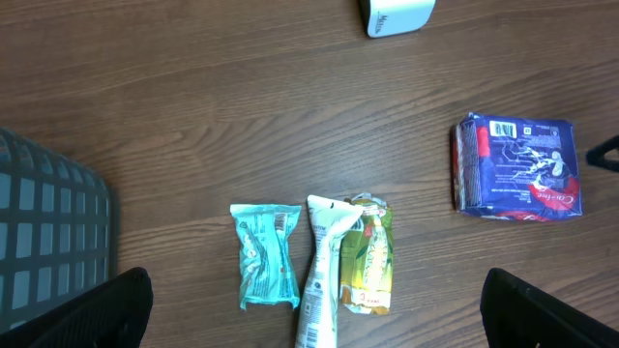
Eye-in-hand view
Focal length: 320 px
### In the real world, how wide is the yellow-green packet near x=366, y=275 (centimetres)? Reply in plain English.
The physical width of the yellow-green packet near x=366, y=275 comes out to 6.1 cm.

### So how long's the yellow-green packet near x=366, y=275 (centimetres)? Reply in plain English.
Physically, the yellow-green packet near x=366, y=275 is about 13.7 cm in length.

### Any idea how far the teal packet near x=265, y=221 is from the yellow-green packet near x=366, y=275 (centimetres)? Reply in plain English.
The direct distance between the teal packet near x=265, y=221 and the yellow-green packet near x=366, y=275 works out to 13.3 cm.

